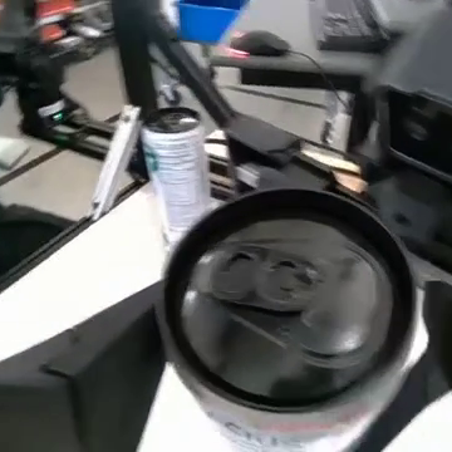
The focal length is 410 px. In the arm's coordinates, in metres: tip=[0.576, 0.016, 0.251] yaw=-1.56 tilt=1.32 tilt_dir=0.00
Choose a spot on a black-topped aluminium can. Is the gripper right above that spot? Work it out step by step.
Black-topped aluminium can: pixel (286, 312)
Going straight down, the gripper lands at: (303, 295)
Offset right in the image ≈ -0.005 m
Offset up in the image ≈ -0.012 m
Image right, in the arm's axes = (cos(yaw), sin(yaw)) = (cos(-1.56), sin(-1.56)) = (0.011, -1.000)
Image up, in the arm's axes = (-sin(yaw), cos(yaw)) = (1.000, 0.011)
Move = offset right × image right + offset up × image up = -0.005 × (0.011, -1.000) + (-0.012) × (1.000, 0.011) = (-0.012, 0.005) m
New position = tip + move = (0.576, 0.016) + (-0.012, 0.005) = (0.564, 0.021) m
Length of the move = √((-0.012)² + 0.005²) = 0.013 m
Lined up (within 0.02 m)? 0.013 < 0.02, so yes
